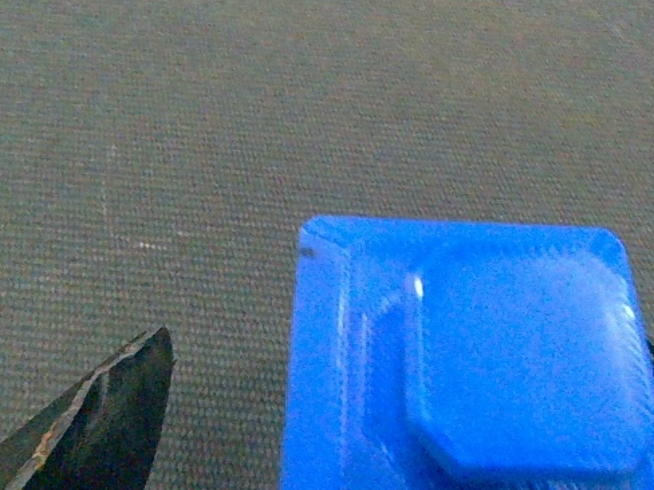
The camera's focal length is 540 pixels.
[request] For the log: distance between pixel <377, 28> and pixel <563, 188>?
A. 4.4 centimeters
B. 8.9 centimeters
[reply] B
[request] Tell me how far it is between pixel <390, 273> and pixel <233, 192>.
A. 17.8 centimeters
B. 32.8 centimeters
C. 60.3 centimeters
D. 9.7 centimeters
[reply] D
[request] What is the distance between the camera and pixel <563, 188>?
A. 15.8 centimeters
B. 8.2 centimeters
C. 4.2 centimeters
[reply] A
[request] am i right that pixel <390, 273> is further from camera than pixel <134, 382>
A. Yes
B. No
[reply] B
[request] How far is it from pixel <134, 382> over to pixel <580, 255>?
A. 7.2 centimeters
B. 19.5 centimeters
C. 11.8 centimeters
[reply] A
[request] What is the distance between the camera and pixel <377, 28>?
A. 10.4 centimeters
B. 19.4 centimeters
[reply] B
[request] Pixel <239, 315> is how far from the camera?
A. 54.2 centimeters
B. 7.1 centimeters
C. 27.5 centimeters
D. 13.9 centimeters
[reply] D
